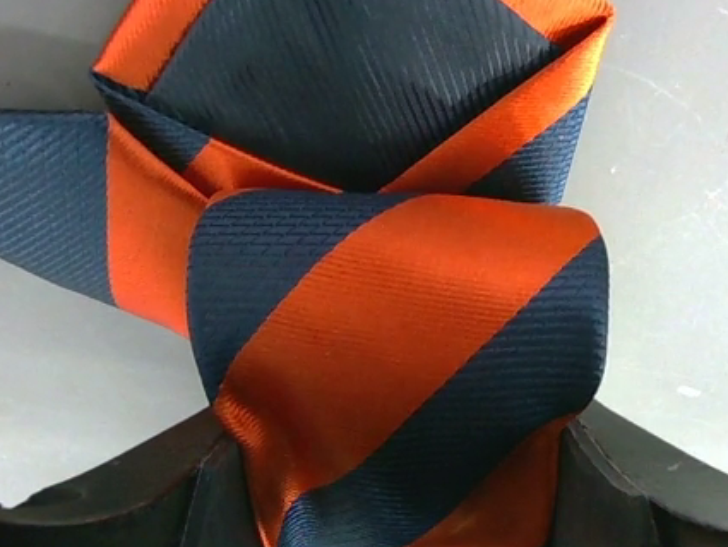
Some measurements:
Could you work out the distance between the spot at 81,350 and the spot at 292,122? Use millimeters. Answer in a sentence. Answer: In the real scene, the spot at 81,350 and the spot at 292,122 are separated by 80 millimeters, point to point.
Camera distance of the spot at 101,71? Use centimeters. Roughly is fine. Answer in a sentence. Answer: The z-distance from the camera to the spot at 101,71 is 9 centimeters.
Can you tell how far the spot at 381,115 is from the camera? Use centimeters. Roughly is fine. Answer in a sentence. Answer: The range from the camera to the spot at 381,115 is 9 centimeters.
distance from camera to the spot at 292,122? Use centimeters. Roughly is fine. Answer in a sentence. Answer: The spot at 292,122 is at a depth of 9 centimeters.
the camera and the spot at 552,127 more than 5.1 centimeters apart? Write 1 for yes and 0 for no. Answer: 1
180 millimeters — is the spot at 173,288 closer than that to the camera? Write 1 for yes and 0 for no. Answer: 1
